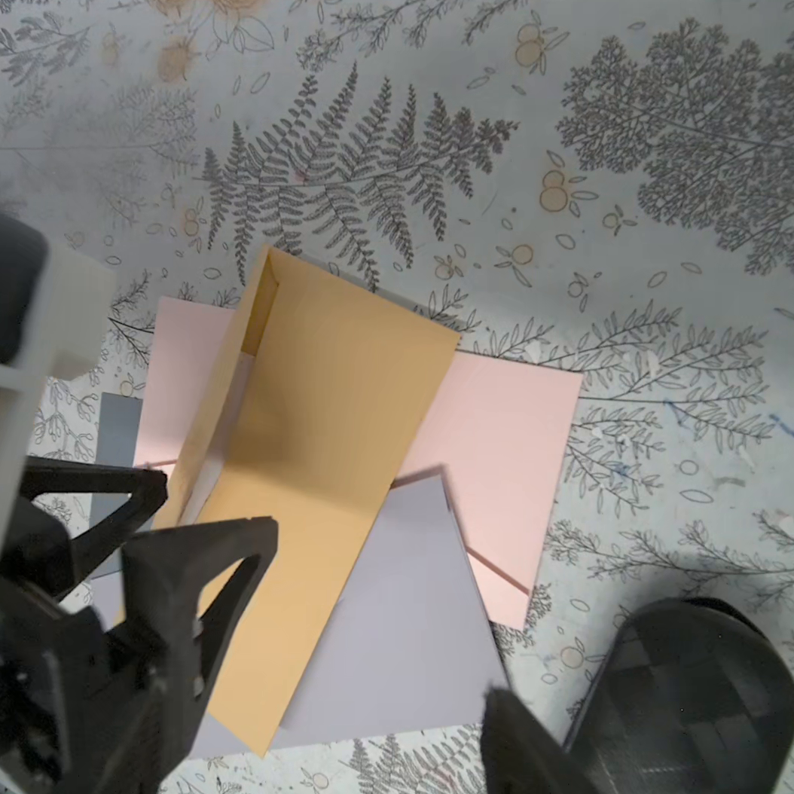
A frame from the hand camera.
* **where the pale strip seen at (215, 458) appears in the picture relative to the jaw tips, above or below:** above
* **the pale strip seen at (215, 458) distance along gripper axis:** 16.8 centimeters
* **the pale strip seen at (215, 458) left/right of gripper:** left
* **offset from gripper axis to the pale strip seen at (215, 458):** left: 5.8 centimeters, then down: 4.3 centimeters
